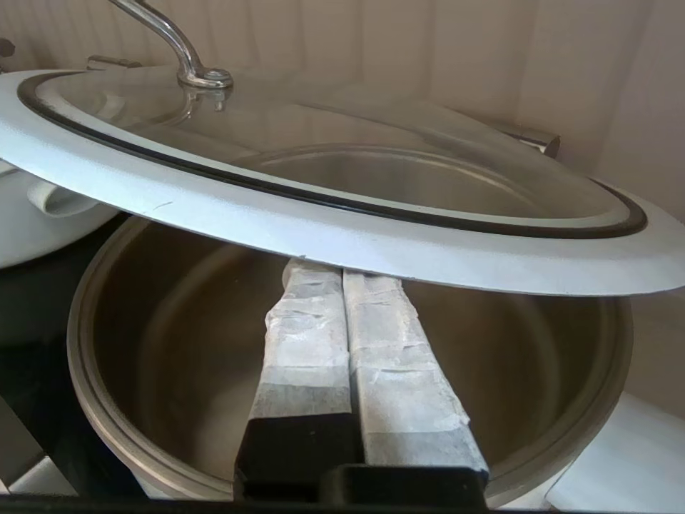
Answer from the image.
> The surface at (x=138, y=322) or the surface at (x=47, y=270): which one is farther away from the camera? Tell me briefly.
It's the surface at (x=47, y=270).
> The surface at (x=641, y=334) or the surface at (x=77, y=438): which one is farther away from the camera? Tell me briefly.
It's the surface at (x=641, y=334).
> The surface at (x=153, y=329) or the surface at (x=247, y=55): which one is farther away from the camera? Tell me briefly.
It's the surface at (x=247, y=55).
> Where along the depth axis is the surface at (x=633, y=439), counting from the camera? Tell me briefly.
It's 21.6 cm away.
> Length of the straight line joining the surface at (x=153, y=329) and the surface at (x=138, y=322)? Tell me briefly.
Around 1.7 cm, point to point.
> If I drew a straight line from the surface at (x=77, y=438) to the surface at (x=633, y=439), how long would it be? Tell me briefly.
~33.0 cm
